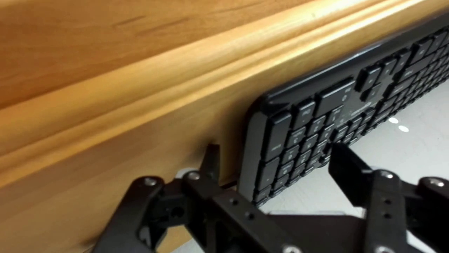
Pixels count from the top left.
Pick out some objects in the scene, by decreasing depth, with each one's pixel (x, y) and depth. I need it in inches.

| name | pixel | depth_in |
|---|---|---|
| black keyboard | [291, 131] | 6.4 |
| wooden furniture | [96, 97] | 4.2 |

